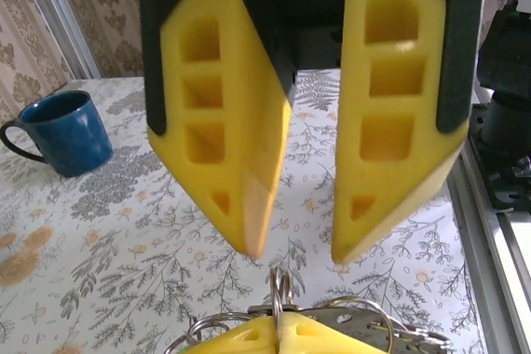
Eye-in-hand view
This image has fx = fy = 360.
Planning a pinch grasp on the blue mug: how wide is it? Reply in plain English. Width-wise, the blue mug comes in at 4.6 in.
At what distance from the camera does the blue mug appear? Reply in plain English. Measured from the camera, the blue mug is 16.9 in away.
